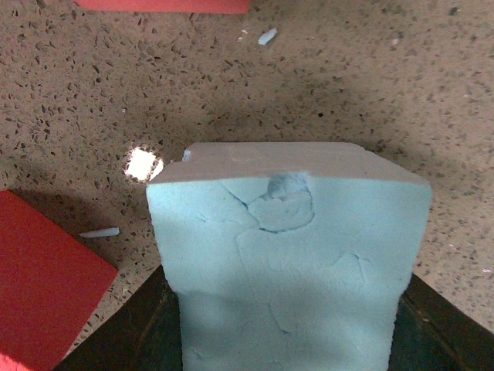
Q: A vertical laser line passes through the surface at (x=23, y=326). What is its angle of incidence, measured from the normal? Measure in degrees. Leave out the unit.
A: 82
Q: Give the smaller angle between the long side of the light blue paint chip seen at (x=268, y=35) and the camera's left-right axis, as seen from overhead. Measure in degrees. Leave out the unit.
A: 43
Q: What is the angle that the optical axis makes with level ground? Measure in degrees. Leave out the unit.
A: 75
